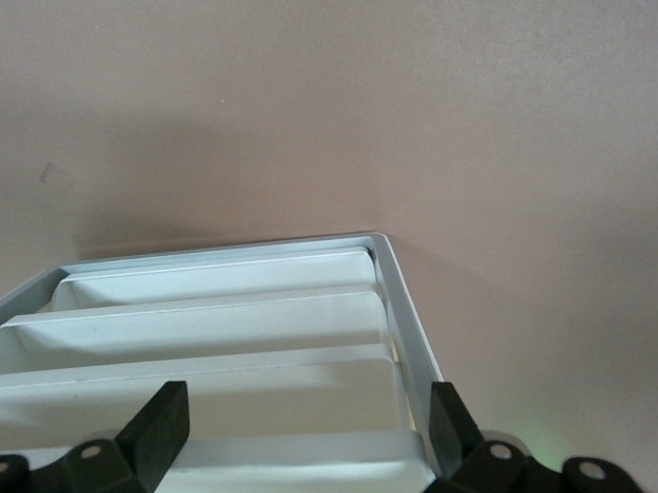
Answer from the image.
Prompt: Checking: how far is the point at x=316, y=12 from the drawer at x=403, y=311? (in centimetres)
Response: roughly 21.2 cm

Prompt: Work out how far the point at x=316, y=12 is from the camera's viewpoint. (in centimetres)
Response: It's 28.2 cm away.

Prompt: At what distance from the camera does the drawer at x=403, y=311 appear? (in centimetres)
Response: Roughly 21.5 cm from the viewpoint.

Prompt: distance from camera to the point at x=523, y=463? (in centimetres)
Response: 9.8 cm, roughly.

